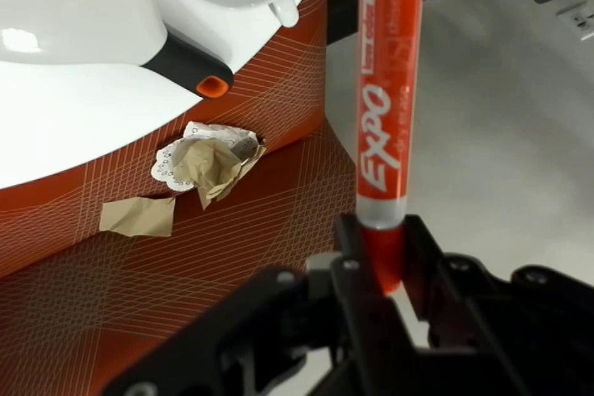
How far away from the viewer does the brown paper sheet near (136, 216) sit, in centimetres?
The camera is 110.1 cm from the brown paper sheet near (136, 216).
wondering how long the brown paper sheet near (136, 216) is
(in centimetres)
I'd say 16.5 cm.
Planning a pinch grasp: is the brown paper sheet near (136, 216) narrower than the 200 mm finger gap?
Yep
